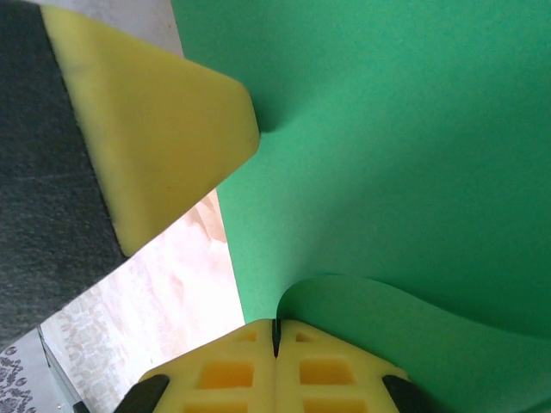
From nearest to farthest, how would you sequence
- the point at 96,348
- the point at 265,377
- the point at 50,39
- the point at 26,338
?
the point at 50,39
the point at 265,377
the point at 96,348
the point at 26,338

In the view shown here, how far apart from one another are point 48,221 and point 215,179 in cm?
2.7

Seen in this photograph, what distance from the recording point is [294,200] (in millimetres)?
79

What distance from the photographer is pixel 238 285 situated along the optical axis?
0.107 metres

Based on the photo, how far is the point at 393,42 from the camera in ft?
0.181

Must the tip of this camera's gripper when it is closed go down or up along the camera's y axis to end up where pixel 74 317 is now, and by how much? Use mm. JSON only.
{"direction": "down", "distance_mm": 66}

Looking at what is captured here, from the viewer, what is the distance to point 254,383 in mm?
62

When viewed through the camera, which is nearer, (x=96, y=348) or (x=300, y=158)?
(x=300, y=158)

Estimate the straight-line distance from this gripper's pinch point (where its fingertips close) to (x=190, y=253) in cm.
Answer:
4.8

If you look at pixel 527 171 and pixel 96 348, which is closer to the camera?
pixel 527 171

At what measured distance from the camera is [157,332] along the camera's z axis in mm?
168

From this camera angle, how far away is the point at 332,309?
7.8cm

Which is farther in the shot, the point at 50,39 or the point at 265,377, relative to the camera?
the point at 265,377

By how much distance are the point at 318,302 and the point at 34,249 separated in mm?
58

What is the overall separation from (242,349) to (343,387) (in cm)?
2.4

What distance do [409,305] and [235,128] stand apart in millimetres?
48

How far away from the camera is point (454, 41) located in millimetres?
49

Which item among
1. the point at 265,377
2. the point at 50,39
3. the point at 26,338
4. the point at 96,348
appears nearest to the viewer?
the point at 50,39

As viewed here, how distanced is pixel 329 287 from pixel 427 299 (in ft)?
0.073

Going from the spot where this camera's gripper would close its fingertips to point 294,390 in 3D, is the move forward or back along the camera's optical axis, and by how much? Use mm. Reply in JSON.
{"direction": "back", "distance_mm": 33}

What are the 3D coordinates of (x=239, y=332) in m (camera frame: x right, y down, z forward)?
(-0.009, 0.030, 0.082)

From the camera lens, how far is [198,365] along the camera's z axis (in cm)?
6.9

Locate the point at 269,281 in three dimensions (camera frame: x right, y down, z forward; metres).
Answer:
(-0.002, 0.020, 0.094)

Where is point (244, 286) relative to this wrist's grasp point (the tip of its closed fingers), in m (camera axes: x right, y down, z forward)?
(-0.010, -0.012, 0.011)

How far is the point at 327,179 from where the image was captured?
0.234 feet

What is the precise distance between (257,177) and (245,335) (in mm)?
39

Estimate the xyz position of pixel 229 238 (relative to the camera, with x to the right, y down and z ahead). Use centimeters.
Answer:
(-1.4, 0.9, 10.4)
